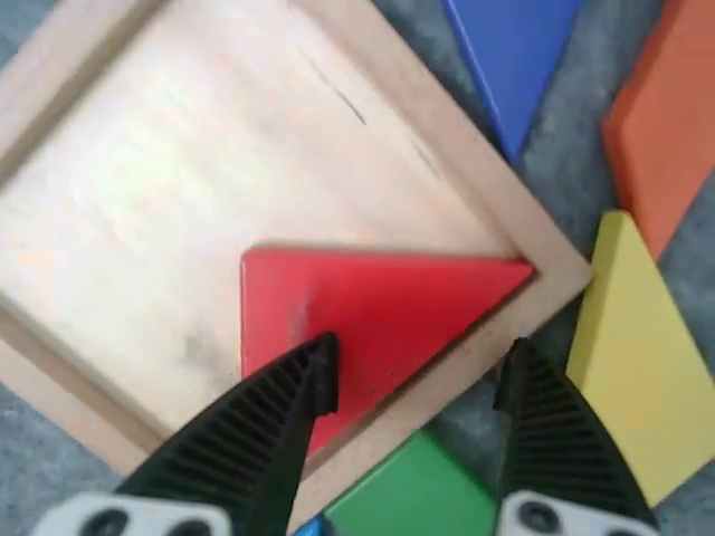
distance camera to the spot at pixel (x=365, y=375): 5in
the spot at pixel (x=561, y=125) depth value: 5in
nearer item, the spot at pixel (x=64, y=466) vs the spot at pixel (x=54, y=176): the spot at pixel (x=54, y=176)
3D dist the spot at pixel (x=355, y=123) to the spot at pixel (x=561, y=125): 2in
